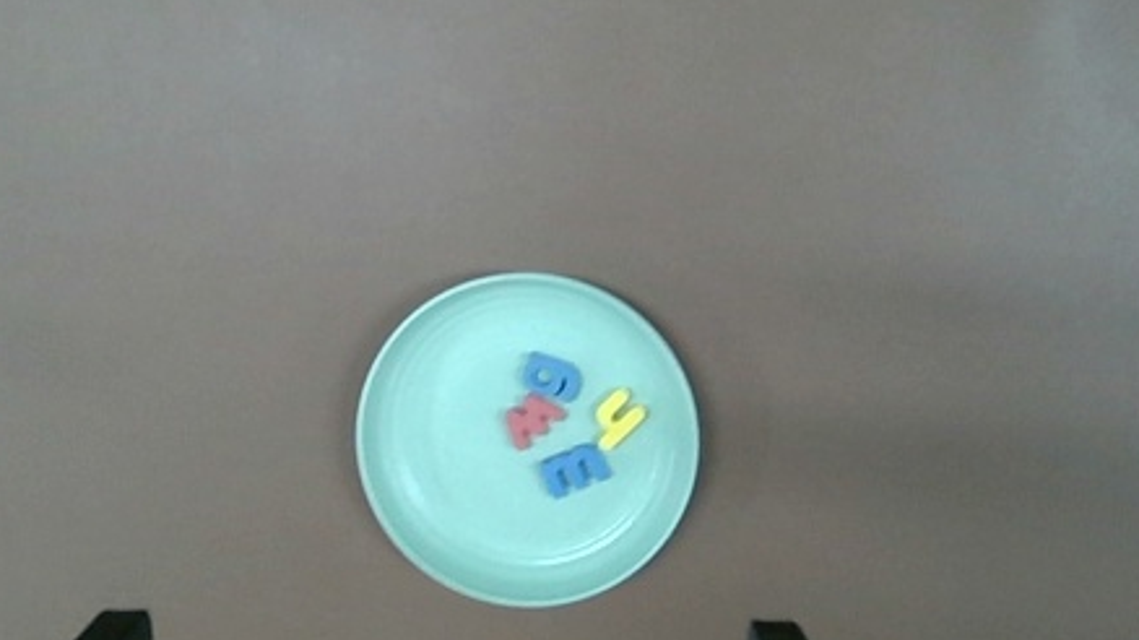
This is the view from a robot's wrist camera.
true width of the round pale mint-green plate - 20.0 centimeters.
